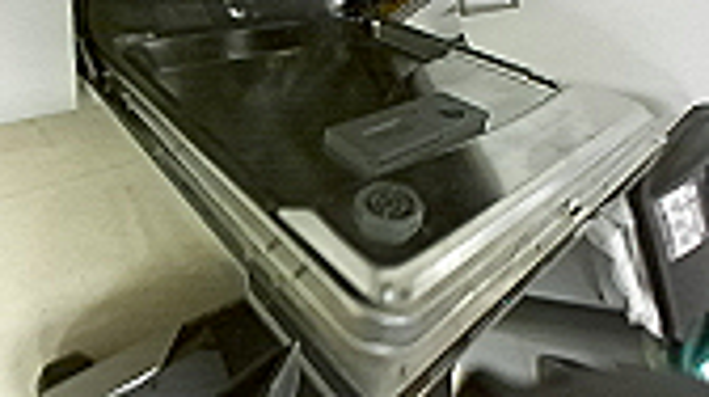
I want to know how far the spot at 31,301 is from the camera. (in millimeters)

about 674 mm

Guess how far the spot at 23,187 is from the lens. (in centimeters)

about 68.4 cm

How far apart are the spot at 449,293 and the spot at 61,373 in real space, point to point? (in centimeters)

about 65.0 cm

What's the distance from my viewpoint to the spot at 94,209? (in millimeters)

about 736 mm

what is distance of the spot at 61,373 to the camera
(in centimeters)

about 59.3 cm

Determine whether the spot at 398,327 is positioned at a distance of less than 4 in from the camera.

no

